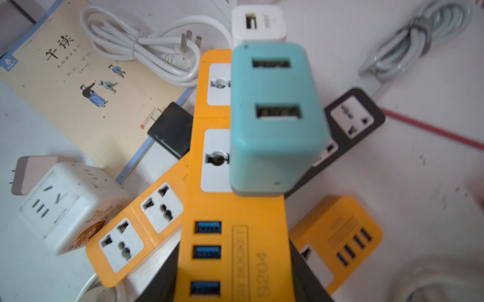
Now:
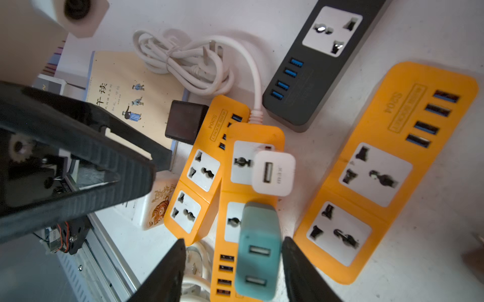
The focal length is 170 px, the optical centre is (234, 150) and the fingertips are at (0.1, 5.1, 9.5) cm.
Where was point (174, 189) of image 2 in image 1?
[118, 212]
